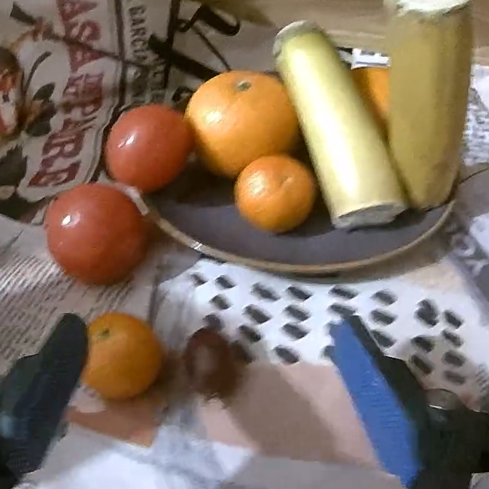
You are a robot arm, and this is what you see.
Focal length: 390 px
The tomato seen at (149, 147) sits 18.5 cm from the camera.
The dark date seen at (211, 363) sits 13.4 cm from the camera.
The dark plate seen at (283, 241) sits 18.1 cm from the camera.
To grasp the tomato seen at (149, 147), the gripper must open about 4.4 cm.
